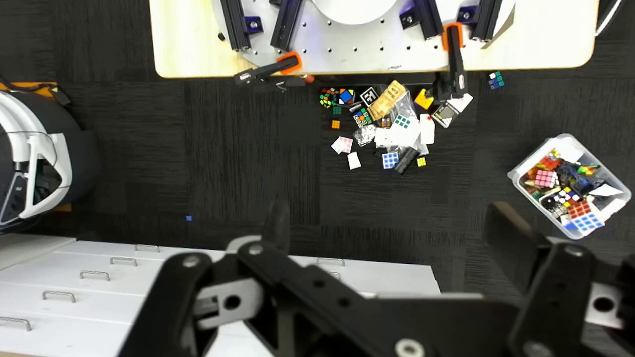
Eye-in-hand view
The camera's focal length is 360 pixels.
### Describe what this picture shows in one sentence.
A view from above, with dark gripper parts in the foreground, shows a pile of small colourful cubes and cards on a dark floor, a filled plastic bin to the right, white drawers at the lower left and a light-coloured table at the top with robotic equipment on it.

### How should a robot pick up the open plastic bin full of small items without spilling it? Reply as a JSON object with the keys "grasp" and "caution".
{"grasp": "hold the bin firmly by its rim or sides", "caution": "keep it level and move slowly, since it is open and full of loose items"}

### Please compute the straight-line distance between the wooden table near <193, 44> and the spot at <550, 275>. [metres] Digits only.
0.6

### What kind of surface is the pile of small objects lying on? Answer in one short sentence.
The pile is lying on a dark floor with a wood-grain look.

